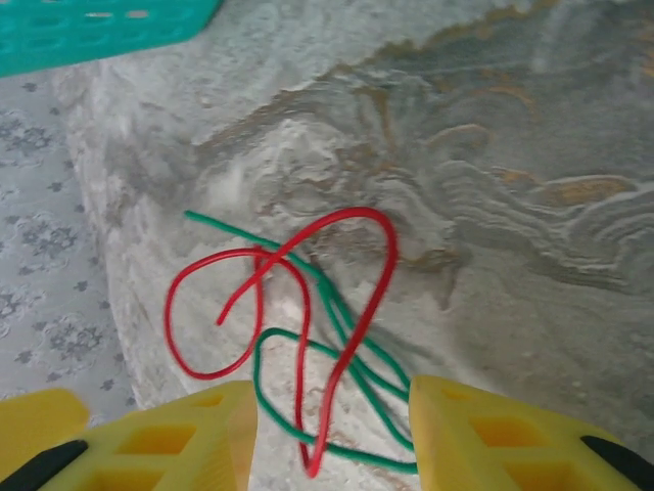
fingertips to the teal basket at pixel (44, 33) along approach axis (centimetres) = 5.7
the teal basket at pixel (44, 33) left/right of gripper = left
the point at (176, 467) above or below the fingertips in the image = below
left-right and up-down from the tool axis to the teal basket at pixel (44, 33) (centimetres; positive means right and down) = [-8.1, -7.9]
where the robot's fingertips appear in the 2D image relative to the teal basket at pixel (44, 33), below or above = below
